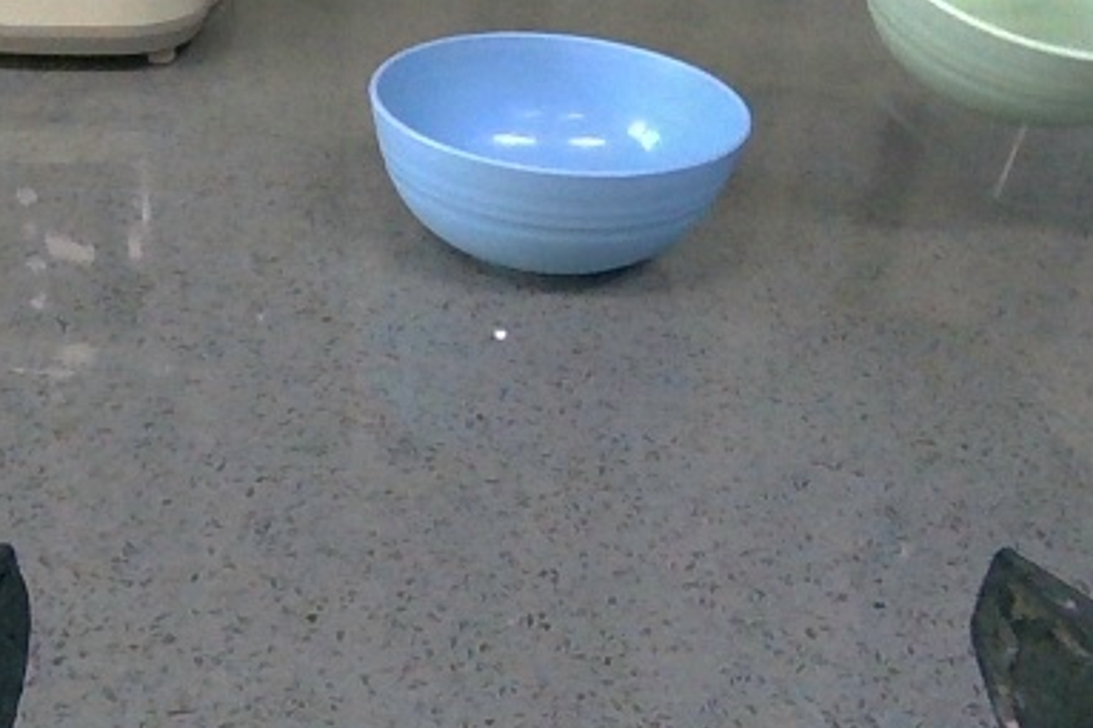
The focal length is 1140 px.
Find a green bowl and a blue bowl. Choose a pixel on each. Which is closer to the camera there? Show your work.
Green bowl: at (977, 27), depth ≈ 41.6 cm
Blue bowl: at (503, 121), depth ≈ 46.4 cm
Comparison: 41.6 < 46.4
Answer: green bowl
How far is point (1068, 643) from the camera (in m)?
0.088
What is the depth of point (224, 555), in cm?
28.5
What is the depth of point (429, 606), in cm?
27.3
